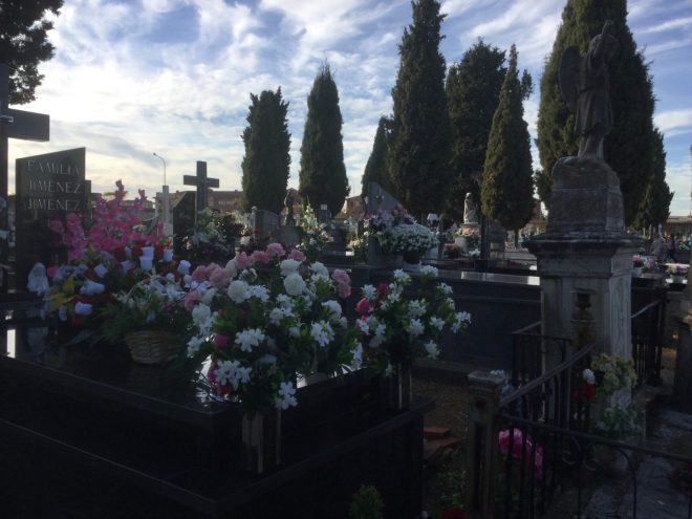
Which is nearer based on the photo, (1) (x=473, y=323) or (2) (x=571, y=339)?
(2) (x=571, y=339)

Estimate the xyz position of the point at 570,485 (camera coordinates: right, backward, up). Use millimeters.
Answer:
(1587, -3789, -1598)

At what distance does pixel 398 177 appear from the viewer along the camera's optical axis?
2583 cm

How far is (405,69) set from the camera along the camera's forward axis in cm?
2555

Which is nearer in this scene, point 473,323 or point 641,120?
point 473,323

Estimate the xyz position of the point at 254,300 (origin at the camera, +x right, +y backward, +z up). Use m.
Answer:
(-0.41, -2.42, -0.18)

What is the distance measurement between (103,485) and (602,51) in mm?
4932

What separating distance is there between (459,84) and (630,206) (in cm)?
1873

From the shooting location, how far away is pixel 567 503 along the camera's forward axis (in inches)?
135

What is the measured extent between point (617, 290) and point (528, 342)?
85 cm

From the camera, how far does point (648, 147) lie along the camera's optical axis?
16688mm

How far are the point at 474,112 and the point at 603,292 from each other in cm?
3069

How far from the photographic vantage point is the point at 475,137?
1286 inches

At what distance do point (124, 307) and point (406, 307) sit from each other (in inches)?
70.5

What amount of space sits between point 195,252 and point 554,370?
8.20 m

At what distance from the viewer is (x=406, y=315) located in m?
3.07

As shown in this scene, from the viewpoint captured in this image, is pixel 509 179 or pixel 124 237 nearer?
pixel 124 237

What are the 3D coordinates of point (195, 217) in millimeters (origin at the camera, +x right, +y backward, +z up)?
(-3251, -11602, 906)

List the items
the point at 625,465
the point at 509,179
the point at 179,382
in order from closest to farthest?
the point at 179,382 < the point at 625,465 < the point at 509,179

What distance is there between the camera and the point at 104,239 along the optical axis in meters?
4.18

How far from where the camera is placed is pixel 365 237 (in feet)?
33.3

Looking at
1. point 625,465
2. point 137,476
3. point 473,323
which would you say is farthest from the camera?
point 473,323

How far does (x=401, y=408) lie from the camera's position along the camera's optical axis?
3.38 meters
